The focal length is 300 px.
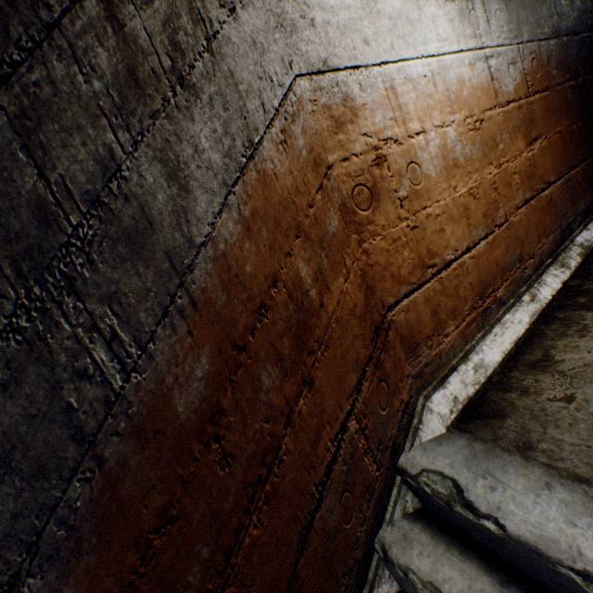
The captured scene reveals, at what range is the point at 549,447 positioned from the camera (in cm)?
110

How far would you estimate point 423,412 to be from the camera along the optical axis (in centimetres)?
136

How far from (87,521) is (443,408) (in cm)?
136

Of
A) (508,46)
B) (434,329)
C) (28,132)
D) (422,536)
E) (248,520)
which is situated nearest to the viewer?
(28,132)

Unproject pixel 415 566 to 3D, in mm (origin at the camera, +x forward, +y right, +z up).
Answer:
(1070, 430, -975)

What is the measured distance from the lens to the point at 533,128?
2.06 meters

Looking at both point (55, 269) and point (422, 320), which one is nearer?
point (55, 269)

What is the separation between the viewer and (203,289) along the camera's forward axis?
903mm

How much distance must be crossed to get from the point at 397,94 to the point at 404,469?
5.49ft

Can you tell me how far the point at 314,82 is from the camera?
113 cm

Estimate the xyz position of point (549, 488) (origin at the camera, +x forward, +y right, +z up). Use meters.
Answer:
(0.96, 0.82, -0.62)

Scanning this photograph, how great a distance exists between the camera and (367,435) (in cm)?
122

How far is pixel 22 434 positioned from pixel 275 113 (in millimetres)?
1172

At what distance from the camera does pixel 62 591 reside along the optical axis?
2.35 feet

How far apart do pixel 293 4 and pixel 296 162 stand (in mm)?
592

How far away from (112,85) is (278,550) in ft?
4.93

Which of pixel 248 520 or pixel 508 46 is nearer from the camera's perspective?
pixel 248 520

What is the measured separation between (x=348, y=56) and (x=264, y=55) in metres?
0.41

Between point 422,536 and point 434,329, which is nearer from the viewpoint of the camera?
point 422,536

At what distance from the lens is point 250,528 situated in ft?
3.14

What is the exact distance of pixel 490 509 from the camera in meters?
0.98

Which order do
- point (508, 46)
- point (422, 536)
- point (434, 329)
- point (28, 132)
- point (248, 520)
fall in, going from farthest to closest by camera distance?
point (508, 46) > point (434, 329) > point (422, 536) > point (248, 520) > point (28, 132)

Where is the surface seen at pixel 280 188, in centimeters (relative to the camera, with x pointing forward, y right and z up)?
(105, -6, 38)
